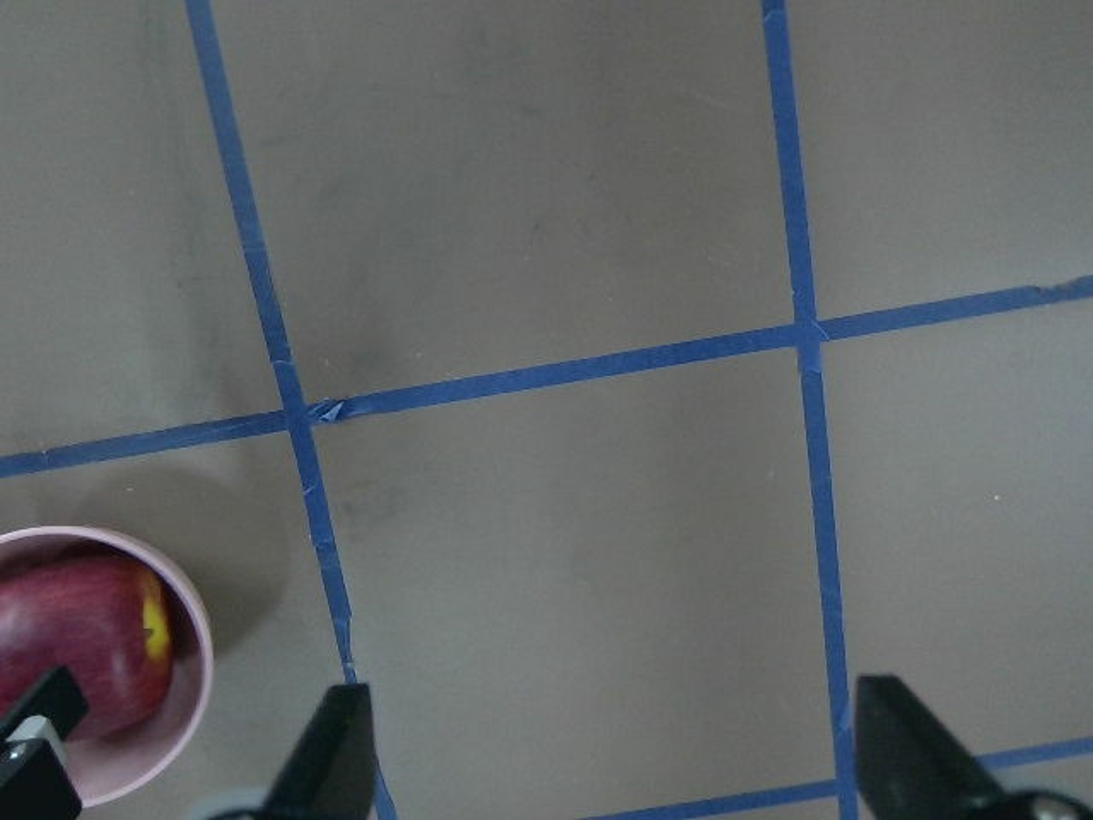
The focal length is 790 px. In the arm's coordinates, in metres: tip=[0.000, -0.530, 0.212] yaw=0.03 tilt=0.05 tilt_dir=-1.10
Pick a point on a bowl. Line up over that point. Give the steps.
Bowl: pixel (115, 764)
Spot straight below the gripper: (570, 474)
Error right in the image: about -0.204 m
Error up in the image: about -0.119 m
Image right, in the arm's axes = (cos(yaw), sin(yaw)) = (cos(0.03), sin(0.03)) = (1.000, 0.030)
Image up, in the arm's axes = (-sin(yaw), cos(yaw)) = (-0.030, 1.000)
Move = error right * image right + error up * image up = -0.204 * (1.000, 0.030) + (-0.119) * (-0.030, 1.000) = (-0.200, -0.125) m
Goal = tip + move = (0.000, -0.530) + (-0.200, -0.125) = (-0.200, -0.655) m
Distance to move = sqrt((-0.200)^2 + (-0.125)^2) = 0.236 m
Lined up to begin with (within 0.02 m)? 0.236 >= 0.02, so no
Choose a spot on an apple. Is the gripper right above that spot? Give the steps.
Apple: pixel (89, 614)
Spot straight below the gripper: (570, 474)
Error right in the image: about -0.200 m
Error up in the image: about -0.045 m
Image right, in the arm's axes = (cos(yaw), sin(yaw)) = (cos(0.03), sin(0.03)) = (1.000, 0.030)
Image up, in the arm's axes = (-sin(yaw), cos(yaw)) = (-0.030, 1.000)
Move = error right * image right + error up * image up = -0.200 * (1.000, 0.030) + (-0.045) * (-0.030, 1.000) = (-0.199, -0.051) m
Goal = tip + move = (0.000, -0.530) + (-0.199, -0.051) = (-0.199, -0.581) m
Distance to move = sqrt((-0.199)^2 + (-0.051)^2) = 0.205 m
Lined up (within 0.02 m)? 0.205 >= 0.02, so no
